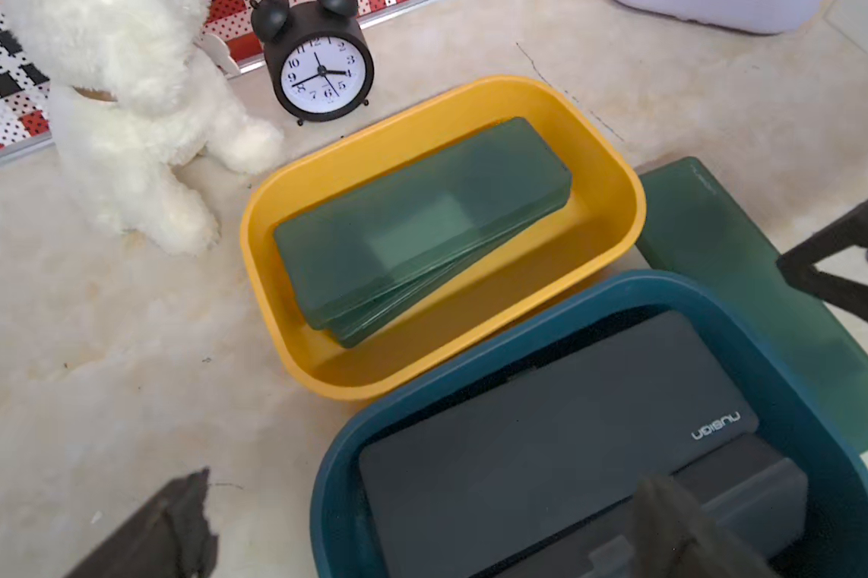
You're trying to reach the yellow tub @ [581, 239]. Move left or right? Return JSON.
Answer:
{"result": "right"}
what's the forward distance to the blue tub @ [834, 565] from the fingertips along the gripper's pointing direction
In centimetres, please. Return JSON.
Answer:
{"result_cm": 8.4}
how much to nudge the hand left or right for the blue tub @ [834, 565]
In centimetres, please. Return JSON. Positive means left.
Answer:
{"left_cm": -20.1}
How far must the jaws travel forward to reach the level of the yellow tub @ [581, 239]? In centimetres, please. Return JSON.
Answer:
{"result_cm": 26.1}
